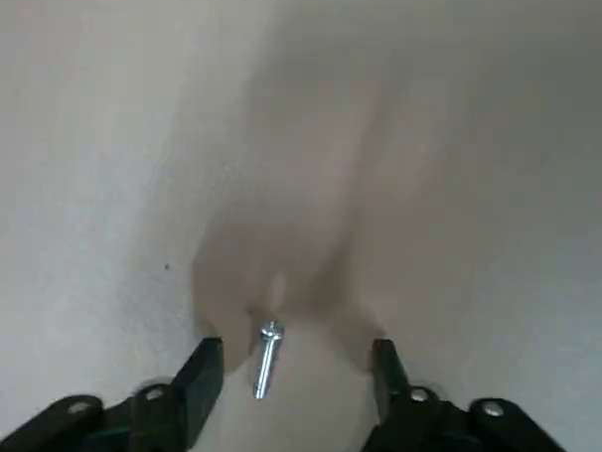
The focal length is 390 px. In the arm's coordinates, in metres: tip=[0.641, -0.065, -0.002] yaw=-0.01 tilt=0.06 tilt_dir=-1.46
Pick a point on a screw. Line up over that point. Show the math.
Screw: at (266, 358)
Where the gripper would land: (299, 353)
Error right in the picture ≈ -0.013 m
Error up in the picture ≈ -0.001 m
Picture right, in the arm's axes = (cos(yaw), sin(yaw)) = (cos(-0.01), sin(-0.01)) = (1.000, -0.010)
Picture up, in the arm's axes = (-sin(yaw), cos(yaw)) = (0.010, 1.000)
Move = error right × picture right + error up × picture up = -0.013 × (1.000, -0.010) + (-0.001) × (0.010, 1.000) = (-0.013, -0.001) m
Target = tip + move = (0.641, -0.065) + (-0.013, -0.001) = (0.628, -0.066) m
Length of the move = √((-0.013)² + (-0.001)²) = 0.013 m
Lined up before moving (within 0.02 m)? 0.013 < 0.02, so yes
